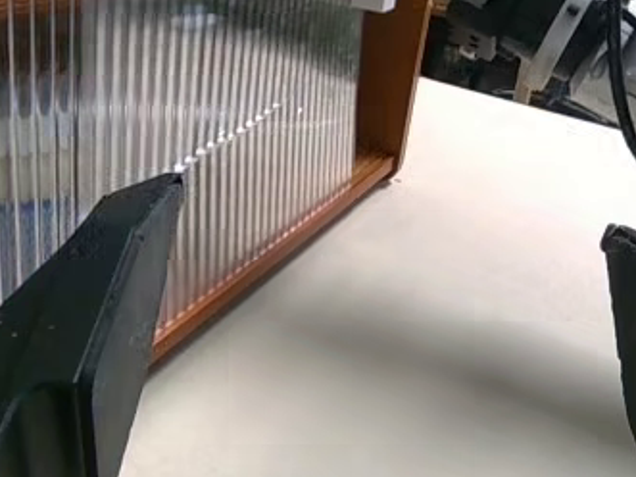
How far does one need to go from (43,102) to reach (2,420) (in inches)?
6.65

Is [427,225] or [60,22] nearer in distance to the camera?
[60,22]

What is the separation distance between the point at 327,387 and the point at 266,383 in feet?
0.090

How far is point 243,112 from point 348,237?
15.9 cm

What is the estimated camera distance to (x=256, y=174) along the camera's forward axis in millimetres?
347

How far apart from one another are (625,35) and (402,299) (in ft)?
0.575

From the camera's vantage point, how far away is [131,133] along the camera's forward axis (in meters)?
0.256

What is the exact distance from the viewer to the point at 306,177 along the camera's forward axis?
40.0cm

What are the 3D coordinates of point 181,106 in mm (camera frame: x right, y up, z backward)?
(-50, 48, -276)

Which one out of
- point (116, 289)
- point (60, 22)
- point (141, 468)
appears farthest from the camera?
point (141, 468)

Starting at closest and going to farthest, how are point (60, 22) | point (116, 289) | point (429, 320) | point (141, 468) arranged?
1. point (116, 289)
2. point (60, 22)
3. point (141, 468)
4. point (429, 320)

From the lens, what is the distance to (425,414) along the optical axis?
33.7 cm

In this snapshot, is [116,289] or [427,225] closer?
[116,289]

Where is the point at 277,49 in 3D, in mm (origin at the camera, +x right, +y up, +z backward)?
(-18, 83, -325)

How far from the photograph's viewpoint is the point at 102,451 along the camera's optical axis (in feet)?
0.250

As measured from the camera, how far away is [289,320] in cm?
38.2

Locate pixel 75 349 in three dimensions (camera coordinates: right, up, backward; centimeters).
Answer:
(-2.2, -1.0, -7.2)

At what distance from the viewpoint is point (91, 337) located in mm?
73

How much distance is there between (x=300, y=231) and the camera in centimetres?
41.8

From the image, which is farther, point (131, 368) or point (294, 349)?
point (294, 349)

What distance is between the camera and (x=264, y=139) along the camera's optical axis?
343 mm

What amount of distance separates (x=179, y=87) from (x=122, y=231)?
194 millimetres

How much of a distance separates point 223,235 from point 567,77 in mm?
176
